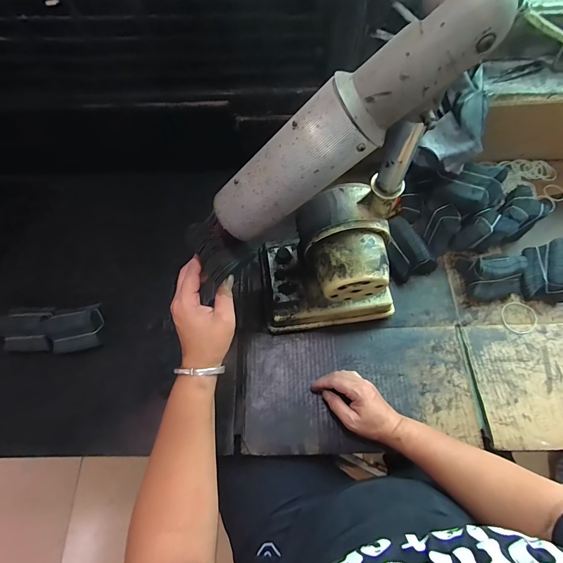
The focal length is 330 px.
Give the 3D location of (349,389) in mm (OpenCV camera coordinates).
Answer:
(101, 158, 486)

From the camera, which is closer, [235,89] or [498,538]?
[498,538]

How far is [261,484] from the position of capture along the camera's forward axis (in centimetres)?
50.9

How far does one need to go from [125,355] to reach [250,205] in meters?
0.41

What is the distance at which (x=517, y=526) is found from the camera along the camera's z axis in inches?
14.01

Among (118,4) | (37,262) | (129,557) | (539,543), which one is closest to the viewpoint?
(539,543)

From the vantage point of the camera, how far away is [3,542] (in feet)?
3.94

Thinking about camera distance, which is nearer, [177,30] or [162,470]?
[162,470]

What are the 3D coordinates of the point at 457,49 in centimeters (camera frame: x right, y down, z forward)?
(11.0, -14.5, 20.6)

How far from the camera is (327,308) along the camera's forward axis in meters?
0.55

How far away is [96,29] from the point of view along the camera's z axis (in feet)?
1.54

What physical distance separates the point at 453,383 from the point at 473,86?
469 mm

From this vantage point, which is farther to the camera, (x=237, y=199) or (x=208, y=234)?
(x=208, y=234)

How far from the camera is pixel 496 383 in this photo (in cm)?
53.1

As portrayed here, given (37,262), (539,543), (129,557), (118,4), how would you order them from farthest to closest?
(37,262) → (118,4) → (129,557) → (539,543)

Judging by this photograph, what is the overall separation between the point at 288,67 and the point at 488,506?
654 mm

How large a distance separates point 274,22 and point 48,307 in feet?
1.95

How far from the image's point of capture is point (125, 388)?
0.55 m

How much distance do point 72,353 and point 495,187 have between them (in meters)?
0.75

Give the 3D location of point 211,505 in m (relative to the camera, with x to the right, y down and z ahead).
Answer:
(-0.074, 0.240, 0.353)

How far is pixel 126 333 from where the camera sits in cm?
58.3

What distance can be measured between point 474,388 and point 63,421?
66.0 cm

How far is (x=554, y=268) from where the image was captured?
559 millimetres
